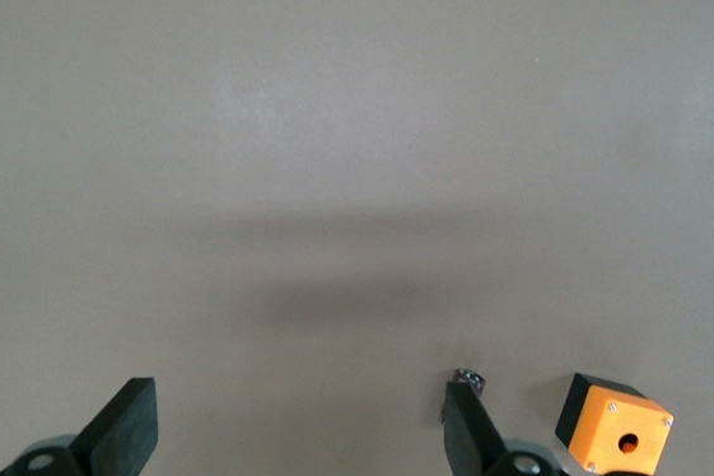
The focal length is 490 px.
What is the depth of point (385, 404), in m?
0.539
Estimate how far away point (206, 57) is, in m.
0.487
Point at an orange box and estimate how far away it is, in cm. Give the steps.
Location: (615, 434)
Opposite edges: (596, 474), (628, 387)
Size in the image = sqrt((628 - 596)**2 + (474 - 387)**2) = 93 px
Actual size ~ 9.7 cm
Distance from the camera = focal length * actual size / size in the image = 490 * 9.7 / 93 = 51.1 cm
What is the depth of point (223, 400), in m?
0.532
